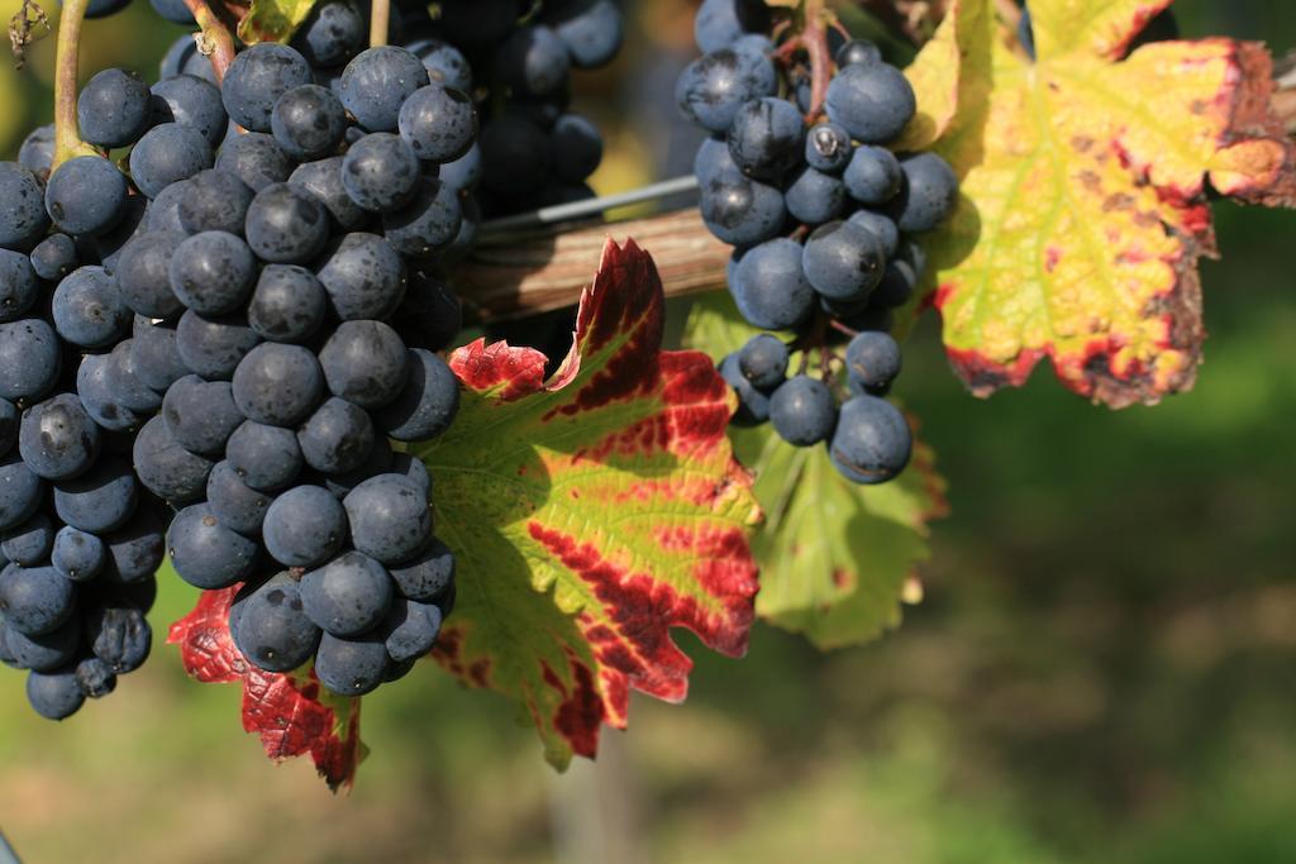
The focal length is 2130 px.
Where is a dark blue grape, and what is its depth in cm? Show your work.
Position in the image: (275, 626)
Opposite edges: (270, 580), (281, 671)
Size in the image = √((281 - 270)² + (671 - 580)²) = 92 px
Physical size ≈ 1.4 cm
Distance from the camera = focal length · physical size / size in the image = 2130 · 1.4 / 92 = 32.4 cm
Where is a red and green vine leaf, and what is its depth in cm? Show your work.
Position in the image: (594, 518)
Opposite edges: (567, 762), (613, 246)
Size in the image = √((613 - 567)² + (762 - 246)²) = 518 px
Physical size ≈ 9.4 cm
Distance from the camera = focal length · physical size / size in the image = 2130 · 9.4 / 518 = 38.7 cm
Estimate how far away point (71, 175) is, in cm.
33.6
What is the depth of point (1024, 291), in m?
0.416
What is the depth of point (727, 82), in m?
0.395
